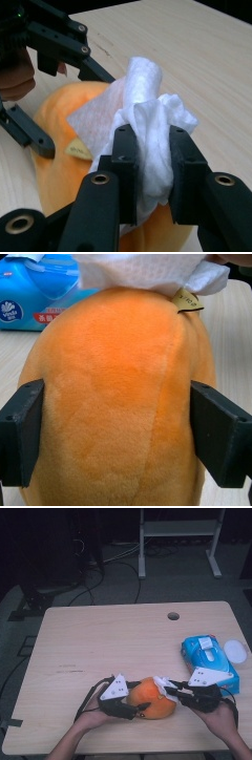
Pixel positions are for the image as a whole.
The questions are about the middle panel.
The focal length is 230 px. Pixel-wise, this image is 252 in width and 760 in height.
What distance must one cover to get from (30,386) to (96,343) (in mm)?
30

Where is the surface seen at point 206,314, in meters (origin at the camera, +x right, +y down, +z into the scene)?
(0.109, -0.090, 0.332)

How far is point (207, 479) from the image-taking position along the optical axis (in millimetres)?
164

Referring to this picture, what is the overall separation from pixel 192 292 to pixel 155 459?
3.59 inches

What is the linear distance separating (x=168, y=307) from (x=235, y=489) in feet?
0.419

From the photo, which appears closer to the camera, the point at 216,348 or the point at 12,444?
the point at 12,444

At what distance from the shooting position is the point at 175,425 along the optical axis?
0.080 metres

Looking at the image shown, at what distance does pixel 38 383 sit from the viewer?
85 mm

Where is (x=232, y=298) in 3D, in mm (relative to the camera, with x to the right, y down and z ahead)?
(158, -123, 368)

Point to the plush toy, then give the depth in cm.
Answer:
(118,396), 7.6 cm

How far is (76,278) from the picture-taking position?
25.2 centimetres

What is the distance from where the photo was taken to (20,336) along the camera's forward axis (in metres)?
0.283

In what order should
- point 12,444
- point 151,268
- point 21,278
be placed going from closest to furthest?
1. point 12,444
2. point 151,268
3. point 21,278

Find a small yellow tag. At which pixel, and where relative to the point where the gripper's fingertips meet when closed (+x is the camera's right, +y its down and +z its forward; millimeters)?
(187,301), offset (38, -48, 8)

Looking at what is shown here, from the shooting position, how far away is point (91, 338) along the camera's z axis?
0.083 metres

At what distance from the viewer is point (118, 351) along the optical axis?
8.1 centimetres

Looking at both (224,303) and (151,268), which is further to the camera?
(224,303)

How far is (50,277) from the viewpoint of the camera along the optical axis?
0.251m

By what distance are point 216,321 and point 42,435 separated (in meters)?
0.297
